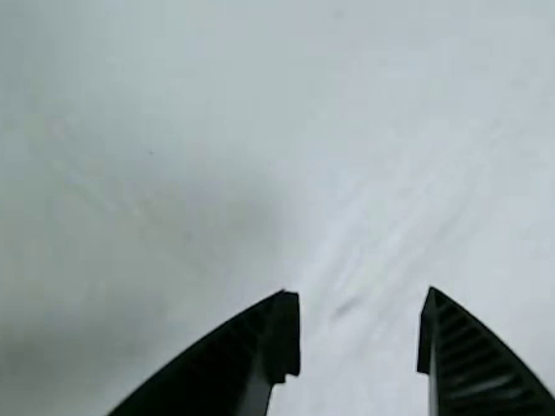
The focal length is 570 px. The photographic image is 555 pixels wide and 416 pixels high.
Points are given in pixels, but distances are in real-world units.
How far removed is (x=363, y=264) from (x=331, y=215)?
0.021m

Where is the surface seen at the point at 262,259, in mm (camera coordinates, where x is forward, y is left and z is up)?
(193, 5, -18)

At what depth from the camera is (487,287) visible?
8.07 inches

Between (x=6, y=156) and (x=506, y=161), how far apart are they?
0.609 ft

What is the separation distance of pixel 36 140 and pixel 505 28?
208 millimetres

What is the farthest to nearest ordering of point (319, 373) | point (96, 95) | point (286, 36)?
point (286, 36) > point (96, 95) > point (319, 373)

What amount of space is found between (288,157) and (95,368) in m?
0.096

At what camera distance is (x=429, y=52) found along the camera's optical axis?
0.815 feet

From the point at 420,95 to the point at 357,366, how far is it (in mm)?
117

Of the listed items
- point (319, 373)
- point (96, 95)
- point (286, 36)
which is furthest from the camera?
point (286, 36)

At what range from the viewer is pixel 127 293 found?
0.180 m

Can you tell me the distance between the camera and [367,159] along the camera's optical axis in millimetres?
218

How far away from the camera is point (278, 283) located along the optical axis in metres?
0.190

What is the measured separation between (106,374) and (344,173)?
0.347 feet

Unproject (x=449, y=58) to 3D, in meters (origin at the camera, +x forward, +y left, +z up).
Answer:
(0.249, -0.076, 0.066)

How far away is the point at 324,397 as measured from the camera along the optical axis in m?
0.178

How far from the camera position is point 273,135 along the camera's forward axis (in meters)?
0.215

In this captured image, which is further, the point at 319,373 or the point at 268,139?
the point at 268,139

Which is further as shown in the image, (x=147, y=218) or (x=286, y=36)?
(x=286, y=36)

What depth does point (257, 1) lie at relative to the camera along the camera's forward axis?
240 mm

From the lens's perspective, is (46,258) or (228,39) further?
(228,39)

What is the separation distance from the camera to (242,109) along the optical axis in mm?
217

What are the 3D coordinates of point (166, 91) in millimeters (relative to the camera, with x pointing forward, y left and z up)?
(214, 40, 42)
